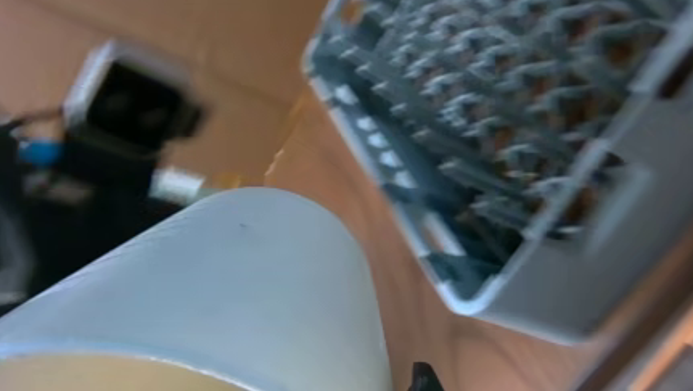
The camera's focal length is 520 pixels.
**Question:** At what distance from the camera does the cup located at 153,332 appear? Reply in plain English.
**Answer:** The cup located at 153,332 sits about 6.1 centimeters away.

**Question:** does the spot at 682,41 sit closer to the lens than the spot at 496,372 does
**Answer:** Yes.

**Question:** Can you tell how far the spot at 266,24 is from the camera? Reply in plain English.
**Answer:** I'd say 85.1 centimeters.

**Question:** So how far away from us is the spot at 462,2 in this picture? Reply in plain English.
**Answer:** About 55.4 centimeters from the camera.

